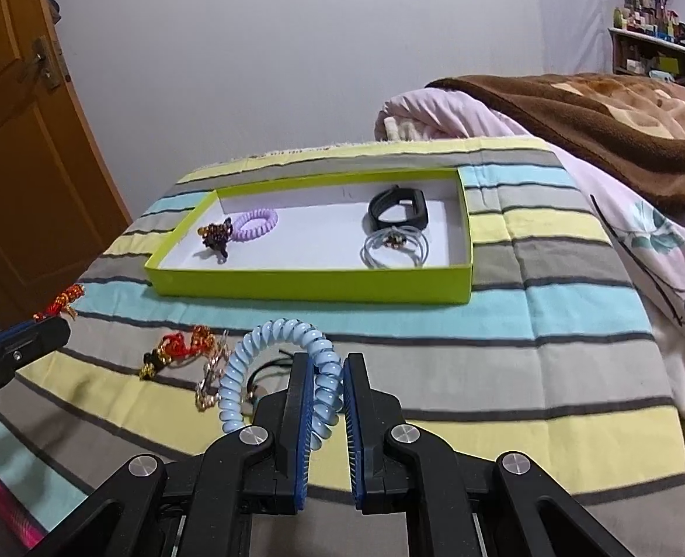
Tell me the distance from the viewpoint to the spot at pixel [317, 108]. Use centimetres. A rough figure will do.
~131 centimetres
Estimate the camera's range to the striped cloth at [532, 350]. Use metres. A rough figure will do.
~0.20 metres
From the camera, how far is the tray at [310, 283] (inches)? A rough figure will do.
~10 inches
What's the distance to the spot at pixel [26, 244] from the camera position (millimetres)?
~964 millimetres
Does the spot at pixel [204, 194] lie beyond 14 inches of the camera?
yep
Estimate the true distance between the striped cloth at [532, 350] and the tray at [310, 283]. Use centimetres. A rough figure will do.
~16 centimetres
